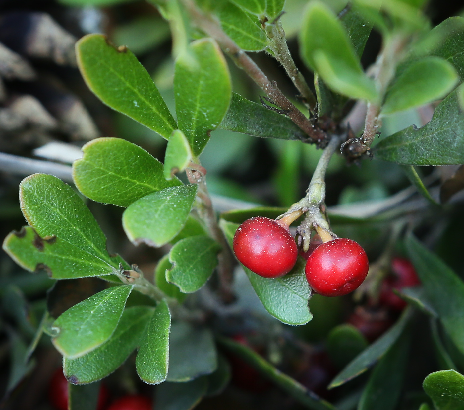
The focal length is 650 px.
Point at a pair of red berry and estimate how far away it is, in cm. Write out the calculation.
Position in the image: (282, 256)
Endpoints: (233, 238), (365, 275)
Size in pixels = √((365 - 233)² + (275 - 238)²) = 137 px
Real size ≈ 1.9 cm
Depth = focal length × real size / size in pixels = 650 × 1.9 / 137 = 9.0 cm
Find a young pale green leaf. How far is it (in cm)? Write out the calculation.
Position in the image: (202, 92)
Endpoints: (196, 155), (206, 39)
Size in pixels = √((206 - 196)² + (155 - 39)²) = 116 px
Real size ≈ 1.5 cm
Depth = focal length × real size / size in pixels = 650 × 1.5 / 116 = 8.4 cm
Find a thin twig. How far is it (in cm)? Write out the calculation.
Position in the image: (290, 64)
Endpoints: (270, 25), (314, 111)
Size in pixels = √((314 - 270)² + (111 - 25)²) = 97 px
Real size ≈ 1.4 cm
Depth = focal length × real size / size in pixels = 650 × 1.4 / 97 = 9.4 cm
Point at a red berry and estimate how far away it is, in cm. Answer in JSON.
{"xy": [265, 247], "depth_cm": 8.9}
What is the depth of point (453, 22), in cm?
9.3
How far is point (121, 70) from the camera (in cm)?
8.7
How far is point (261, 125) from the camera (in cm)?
10.0
